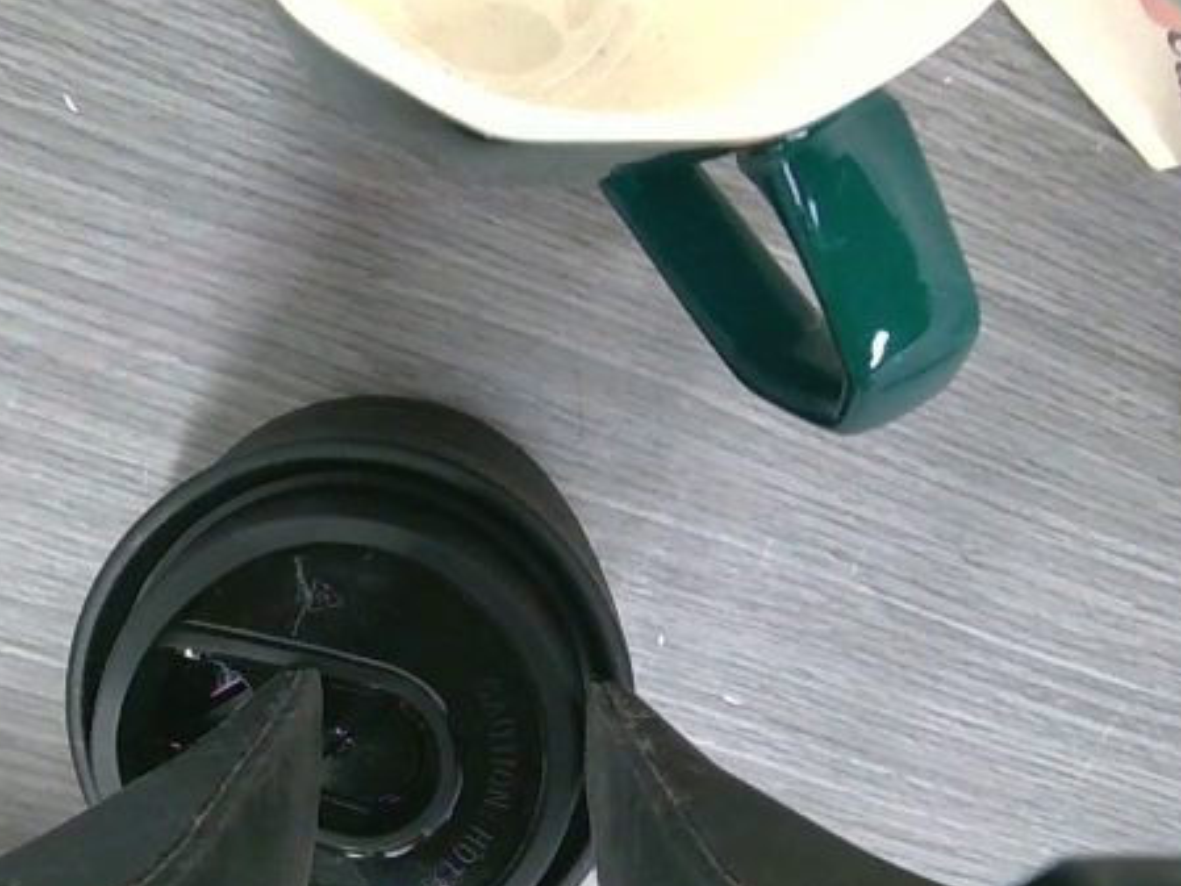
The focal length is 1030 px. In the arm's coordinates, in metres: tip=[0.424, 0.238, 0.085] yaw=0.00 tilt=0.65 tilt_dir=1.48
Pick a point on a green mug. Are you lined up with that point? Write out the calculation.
Green mug: pixel (616, 69)
Spot straight below the gripper: (447, 706)
Error right in the image ≈ 0.031 m
Error up in the image ≈ 0.096 m
Image right, in the arm's axes = (cos(yaw), sin(yaw)) = (cos(0.00), sin(0.00)) = (1.000, 0.000)
Image up, in the arm's axes = (-sin(yaw), cos(yaw)) = (0.000, 1.000)
Move = error right × image right + error up × image up = 0.031 × (1.000, 0.000) + 0.096 × (0.000, 1.000) = (0.031, 0.096) m
Goal = tip + move = (0.424, 0.238) + (0.031, 0.096) = (0.455, 0.334) m
Length of the move = √(0.031² + 0.096²) = 0.101 m
Lined up (within 0.02 m)? 0.101 ≥ 0.02, so no
